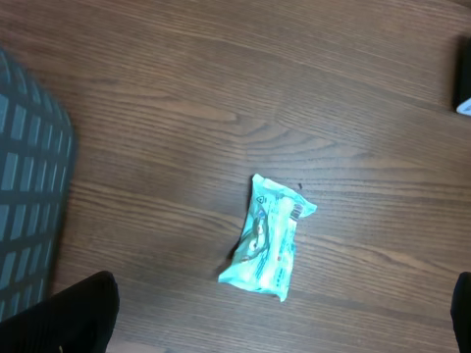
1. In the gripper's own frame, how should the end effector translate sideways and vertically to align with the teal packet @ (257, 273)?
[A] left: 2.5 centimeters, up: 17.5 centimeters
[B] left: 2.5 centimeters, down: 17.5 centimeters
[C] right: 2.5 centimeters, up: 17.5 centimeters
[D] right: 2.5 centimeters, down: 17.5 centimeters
[B]
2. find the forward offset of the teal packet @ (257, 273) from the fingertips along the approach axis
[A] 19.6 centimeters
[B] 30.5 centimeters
[A]
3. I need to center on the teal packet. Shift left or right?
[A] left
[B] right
[A]
